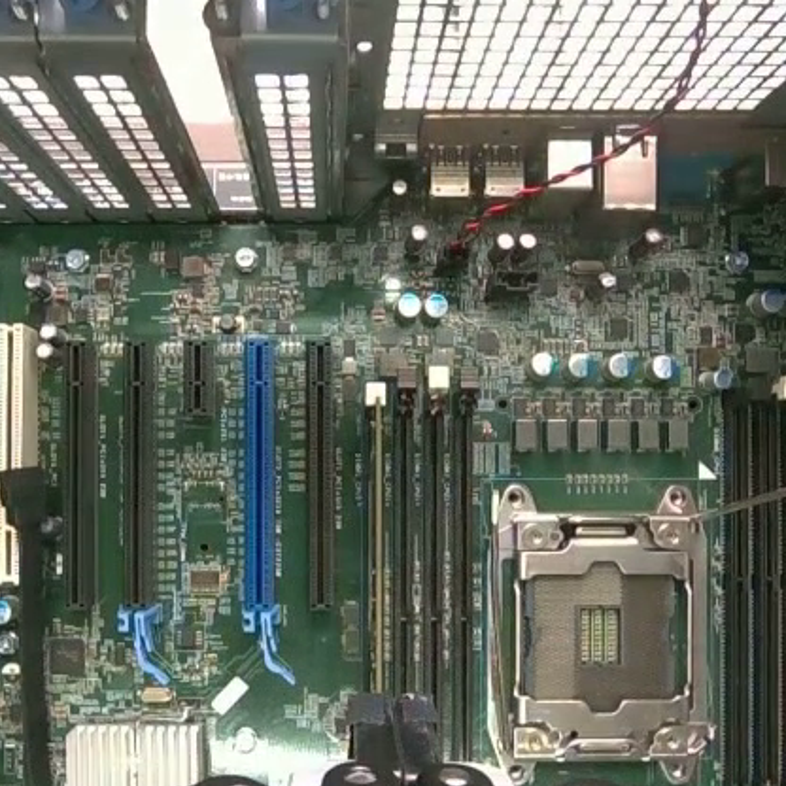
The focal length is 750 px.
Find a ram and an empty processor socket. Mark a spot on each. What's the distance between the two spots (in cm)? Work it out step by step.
Ram: at (376, 545), depth ≈ 25.6 cm
Empty processor socket: at (605, 633), depth ≈ 25.6 cm
Difference in the image plane ≈ 8.5 cm
Depth difference = 25.6 − 25.6 = 0.0 cm
Straight-line distance = √(difference in the image plane² + depth difference²) = √(8.5² + 0.0²) = 8.5 cm
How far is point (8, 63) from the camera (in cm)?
15.8
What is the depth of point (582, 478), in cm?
25.8
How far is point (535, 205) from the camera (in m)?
0.248
